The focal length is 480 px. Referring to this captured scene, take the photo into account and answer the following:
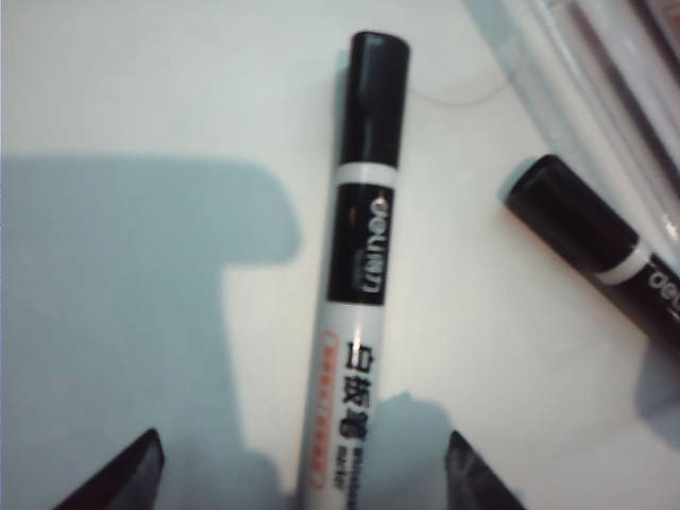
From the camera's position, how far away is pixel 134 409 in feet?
0.374

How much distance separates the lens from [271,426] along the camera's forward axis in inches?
4.67

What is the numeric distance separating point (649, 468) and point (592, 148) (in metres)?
0.091

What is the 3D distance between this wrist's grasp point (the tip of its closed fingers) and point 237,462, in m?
0.031

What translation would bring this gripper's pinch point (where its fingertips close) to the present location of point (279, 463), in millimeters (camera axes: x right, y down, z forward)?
(-8, 13, 24)

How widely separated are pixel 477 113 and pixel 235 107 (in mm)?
64

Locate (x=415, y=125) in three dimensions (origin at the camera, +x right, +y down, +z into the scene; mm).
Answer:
(18, -35, 129)

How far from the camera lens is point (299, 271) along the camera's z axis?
122 mm

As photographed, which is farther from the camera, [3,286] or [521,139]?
[521,139]

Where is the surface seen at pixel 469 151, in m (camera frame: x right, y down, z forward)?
(0.033, -0.028, 0.131)

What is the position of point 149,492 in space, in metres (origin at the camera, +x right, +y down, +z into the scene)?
(-0.037, 0.044, 0.090)

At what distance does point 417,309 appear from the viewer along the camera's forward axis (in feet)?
0.414

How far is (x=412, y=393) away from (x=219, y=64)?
97mm

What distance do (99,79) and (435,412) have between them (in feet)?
0.385

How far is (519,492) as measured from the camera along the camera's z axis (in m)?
0.128

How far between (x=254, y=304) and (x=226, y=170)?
3.4cm

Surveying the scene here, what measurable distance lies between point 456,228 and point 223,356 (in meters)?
0.068

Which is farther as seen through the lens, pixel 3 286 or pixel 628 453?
pixel 628 453

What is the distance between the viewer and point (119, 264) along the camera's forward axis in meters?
0.115

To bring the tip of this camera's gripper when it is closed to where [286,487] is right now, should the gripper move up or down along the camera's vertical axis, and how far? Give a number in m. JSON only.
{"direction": "down", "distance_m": 0.019}

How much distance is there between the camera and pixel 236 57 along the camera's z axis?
0.400ft

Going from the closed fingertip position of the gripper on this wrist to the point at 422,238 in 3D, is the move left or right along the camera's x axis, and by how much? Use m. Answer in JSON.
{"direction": "right", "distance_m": 0.029}

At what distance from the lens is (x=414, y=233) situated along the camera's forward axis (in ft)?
0.418

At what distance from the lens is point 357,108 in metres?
0.114
